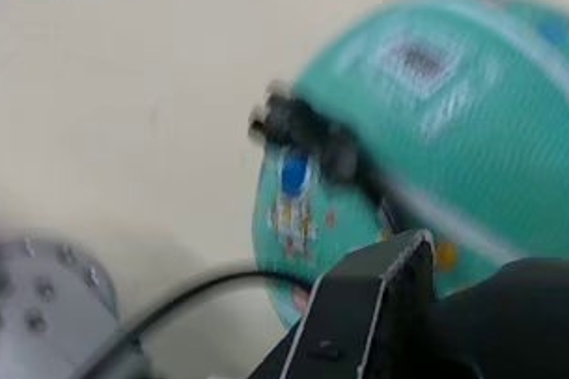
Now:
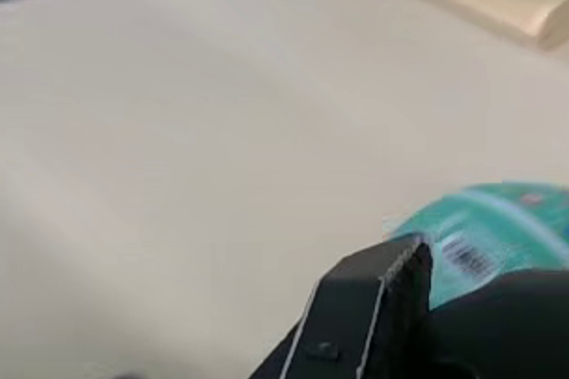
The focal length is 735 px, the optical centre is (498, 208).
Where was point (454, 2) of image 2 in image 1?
out of view
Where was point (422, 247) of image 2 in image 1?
on the gripper
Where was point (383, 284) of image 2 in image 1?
on the gripper
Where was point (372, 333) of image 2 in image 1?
on the gripper
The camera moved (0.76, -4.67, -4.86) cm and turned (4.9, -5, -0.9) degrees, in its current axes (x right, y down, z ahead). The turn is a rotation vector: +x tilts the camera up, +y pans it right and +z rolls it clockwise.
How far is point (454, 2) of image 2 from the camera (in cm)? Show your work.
In image 1: out of view, so can't triangulate
Depth: about 72.0 cm
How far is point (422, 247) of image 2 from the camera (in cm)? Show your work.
In image 1: it moves with the camera, so can't triangulate
Depth: about 9.3 cm
